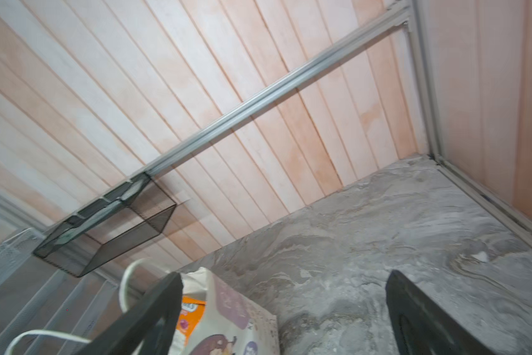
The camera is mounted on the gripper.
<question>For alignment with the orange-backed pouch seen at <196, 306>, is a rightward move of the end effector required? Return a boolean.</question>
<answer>false</answer>
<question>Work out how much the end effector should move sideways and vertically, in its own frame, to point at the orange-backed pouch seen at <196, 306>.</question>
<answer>left: 13.1 centimeters; down: 22.2 centimeters</answer>
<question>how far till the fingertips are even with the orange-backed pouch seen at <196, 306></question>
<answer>approximately 12.4 centimeters</answer>
